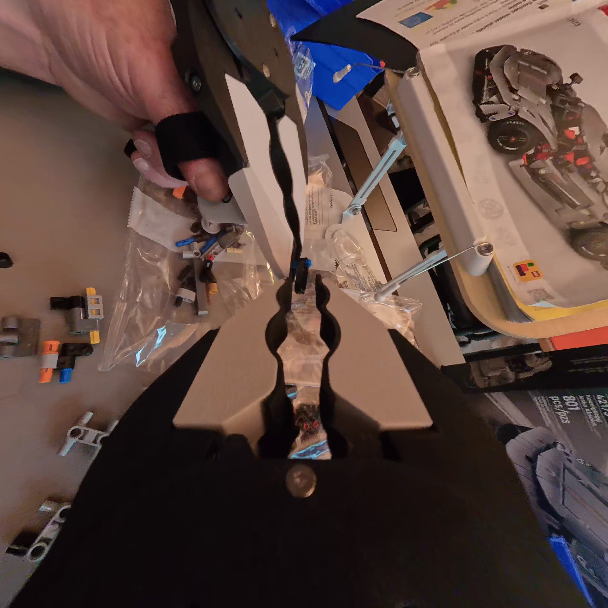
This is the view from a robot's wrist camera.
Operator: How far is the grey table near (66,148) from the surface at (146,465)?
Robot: I get 0.27 m.
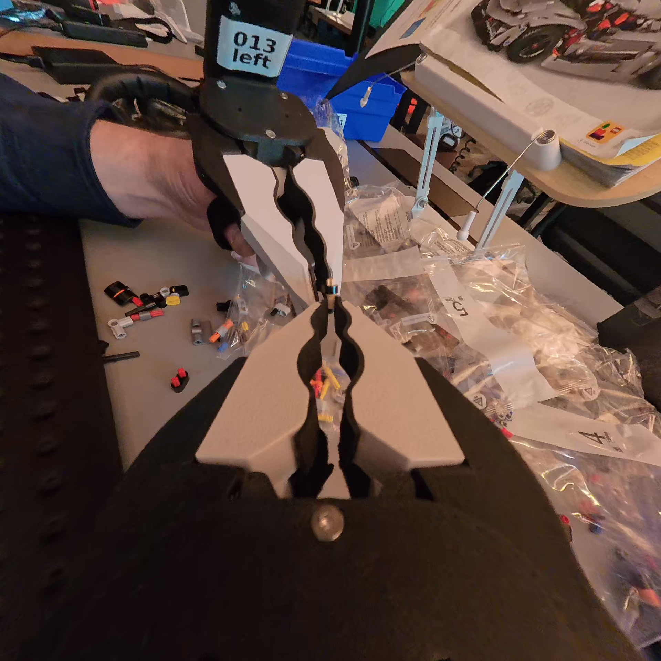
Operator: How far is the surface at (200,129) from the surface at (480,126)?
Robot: I get 0.26 m.
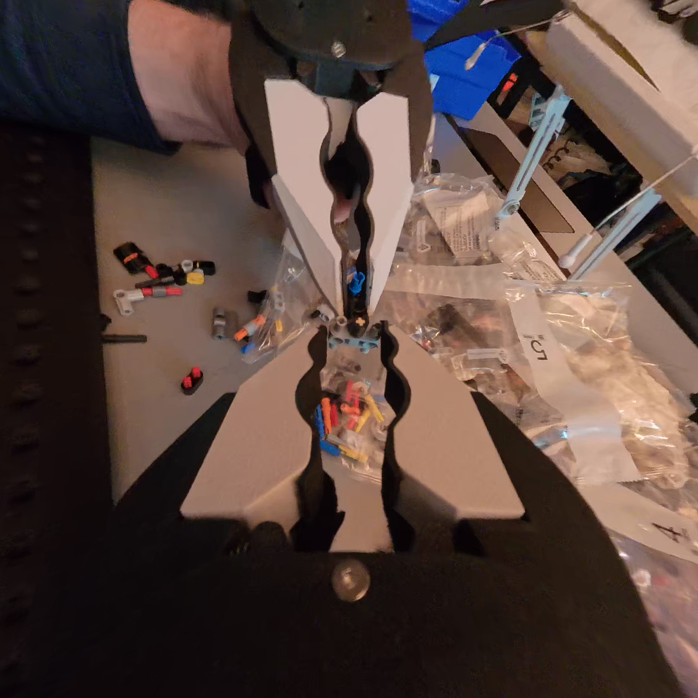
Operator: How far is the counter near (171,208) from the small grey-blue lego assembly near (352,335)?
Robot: I get 0.22 m.
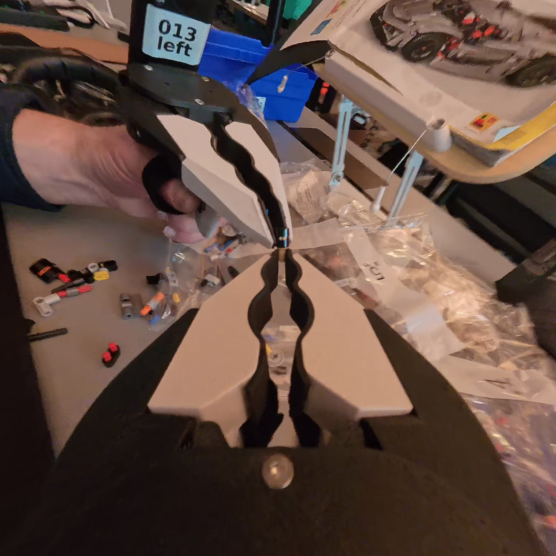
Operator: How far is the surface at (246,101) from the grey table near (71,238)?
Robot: I get 0.37 m.
